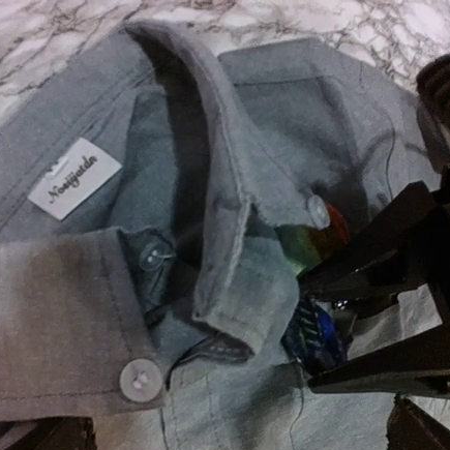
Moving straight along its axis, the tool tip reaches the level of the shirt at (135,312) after 0.014 m.
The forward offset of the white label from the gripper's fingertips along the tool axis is 0.061 m.
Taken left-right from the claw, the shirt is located 0.029 m to the left.
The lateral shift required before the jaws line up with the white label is 0.061 m to the left.
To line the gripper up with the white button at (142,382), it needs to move 0.025 m to the left.
